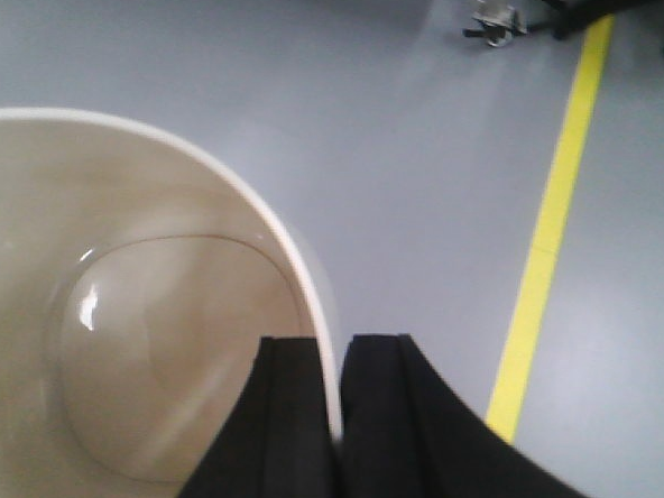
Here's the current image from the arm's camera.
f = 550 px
The depth of point [369, 282] is 123cm.
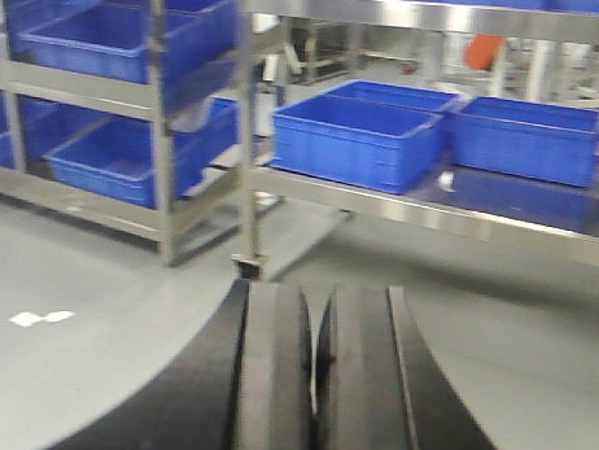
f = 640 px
The depth of point [387, 186] is 158cm.
